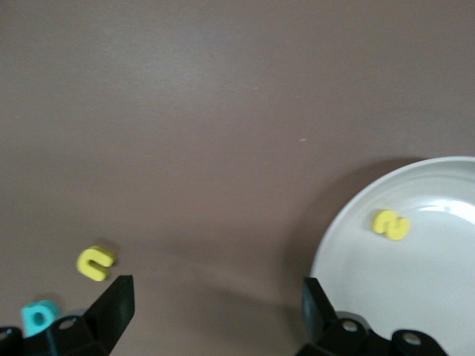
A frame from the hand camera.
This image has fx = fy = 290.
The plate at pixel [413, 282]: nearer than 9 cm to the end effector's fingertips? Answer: no
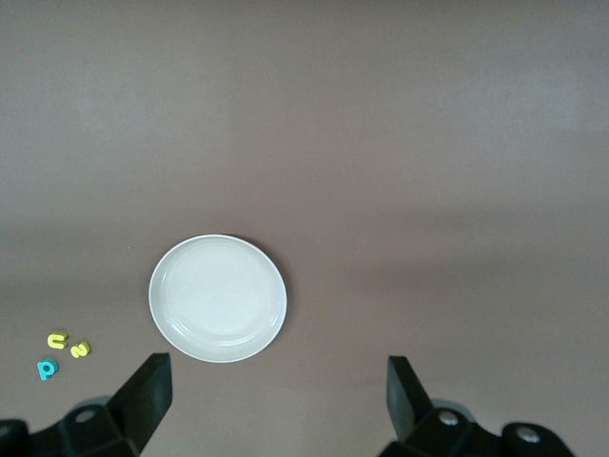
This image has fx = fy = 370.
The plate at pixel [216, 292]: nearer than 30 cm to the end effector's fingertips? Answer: no
